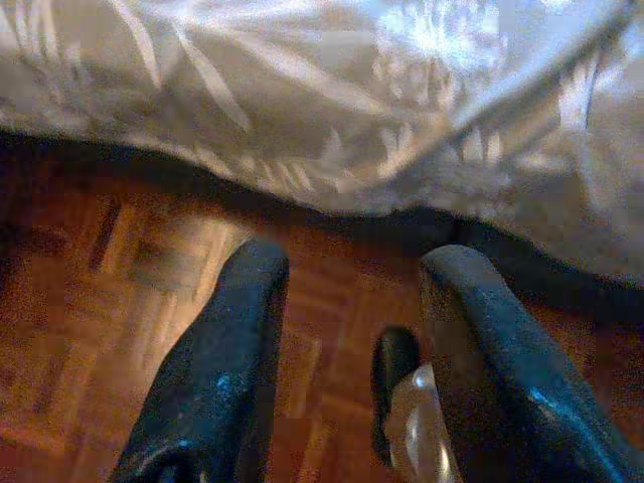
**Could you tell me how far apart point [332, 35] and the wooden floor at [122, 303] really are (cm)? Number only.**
59.0

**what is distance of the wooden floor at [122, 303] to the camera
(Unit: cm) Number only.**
68.1

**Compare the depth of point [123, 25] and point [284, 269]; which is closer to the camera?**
point [284, 269]

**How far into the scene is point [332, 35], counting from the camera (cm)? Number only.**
26.8

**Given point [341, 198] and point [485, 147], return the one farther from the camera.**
point [341, 198]

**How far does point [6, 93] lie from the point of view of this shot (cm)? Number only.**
36.3

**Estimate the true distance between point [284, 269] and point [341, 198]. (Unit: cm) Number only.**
28.2

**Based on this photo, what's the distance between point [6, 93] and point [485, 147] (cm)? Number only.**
41.2

